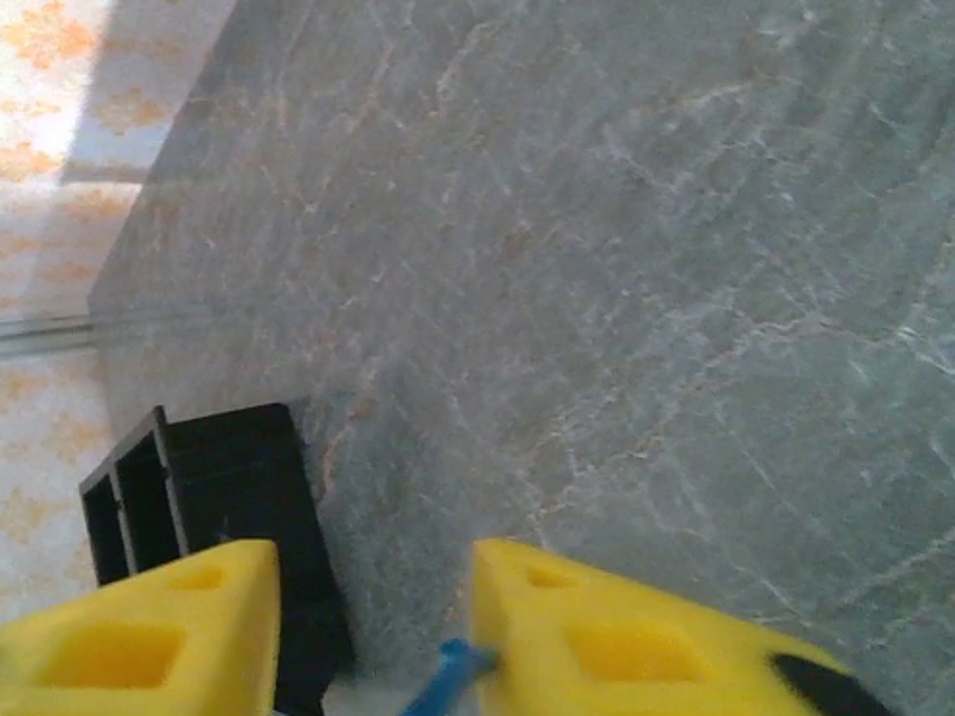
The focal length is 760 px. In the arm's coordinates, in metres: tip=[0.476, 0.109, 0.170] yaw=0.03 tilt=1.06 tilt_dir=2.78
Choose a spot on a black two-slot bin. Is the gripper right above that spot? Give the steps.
Black two-slot bin: at (182, 489)
Going straight down, the gripper lands at: (925, 407)
Offset right in the image ≈ -0.290 m
Offset up in the image ≈ -0.096 m
Image right, in the arm's axes = (cos(yaw), sin(yaw)) = (cos(0.03), sin(0.03)) = (1.000, 0.030)
Image up, in the arm's axes = (-sin(yaw), cos(yaw)) = (-0.030, 1.000)
Move = offset right * image right + offset up * image up = -0.290 * (1.000, 0.030) + (-0.096) * (-0.030, 1.000) = (-0.287, -0.105) m
New position = tip + move = (0.476, 0.109) + (-0.287, -0.105) = (0.189, 0.004) m
Length of the move = sqrt((-0.287)^2 + (-0.105)^2) = 0.306 m
Lined up (within 0.02 m)? 0.306 >= 0.02, so no
